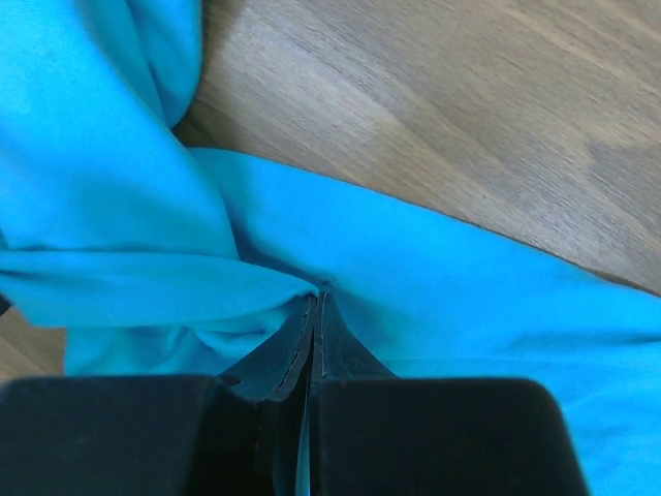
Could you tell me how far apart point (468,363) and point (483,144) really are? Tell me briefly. Straight-line distance, point (468,363) to point (483,144): 8.2 centimetres.
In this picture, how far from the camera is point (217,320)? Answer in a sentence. The estimated depth of point (217,320) from the camera is 14.8 centimetres.
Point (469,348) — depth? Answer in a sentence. The scene depth at point (469,348) is 15.4 centimetres.
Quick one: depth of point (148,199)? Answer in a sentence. From where the picture was taken, point (148,199) is about 13.6 centimetres away.
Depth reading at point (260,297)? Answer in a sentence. Point (260,297) sits 14.4 centimetres from the camera.
